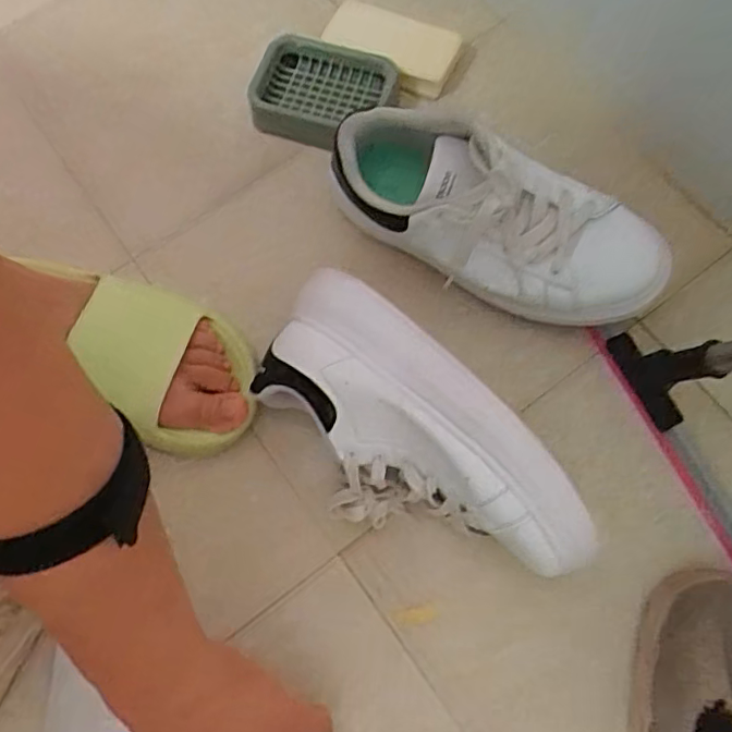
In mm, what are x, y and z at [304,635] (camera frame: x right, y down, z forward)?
(-43, 190, 435)

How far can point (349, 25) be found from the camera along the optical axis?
2.115 ft

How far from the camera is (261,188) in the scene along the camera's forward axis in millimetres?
554

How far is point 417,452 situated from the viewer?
0.40 metres

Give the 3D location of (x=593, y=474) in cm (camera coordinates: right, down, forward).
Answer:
(17.1, 8.2, 46.6)

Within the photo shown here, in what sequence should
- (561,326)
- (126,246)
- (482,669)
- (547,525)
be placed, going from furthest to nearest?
(126,246) → (561,326) → (482,669) → (547,525)

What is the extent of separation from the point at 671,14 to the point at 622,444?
341 mm

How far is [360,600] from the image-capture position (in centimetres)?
44.1

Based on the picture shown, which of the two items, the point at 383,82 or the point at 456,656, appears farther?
the point at 383,82

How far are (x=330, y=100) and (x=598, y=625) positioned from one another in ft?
1.72

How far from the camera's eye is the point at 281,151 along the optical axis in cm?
55.9

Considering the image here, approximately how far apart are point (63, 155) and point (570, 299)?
0.46 m

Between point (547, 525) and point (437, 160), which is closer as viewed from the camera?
point (547, 525)

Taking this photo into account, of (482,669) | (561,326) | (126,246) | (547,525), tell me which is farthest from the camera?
(126,246)

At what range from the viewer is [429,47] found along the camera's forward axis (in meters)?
0.60

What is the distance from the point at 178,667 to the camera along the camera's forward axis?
297mm

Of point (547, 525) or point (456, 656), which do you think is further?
point (456, 656)

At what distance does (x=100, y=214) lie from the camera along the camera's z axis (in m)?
0.54

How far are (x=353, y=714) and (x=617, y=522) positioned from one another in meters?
0.23

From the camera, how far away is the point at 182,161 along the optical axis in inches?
21.90

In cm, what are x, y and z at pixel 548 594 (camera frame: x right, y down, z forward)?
(13.0, 16.2, 43.9)

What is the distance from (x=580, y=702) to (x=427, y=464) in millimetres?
194

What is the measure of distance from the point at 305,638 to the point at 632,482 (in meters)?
0.27
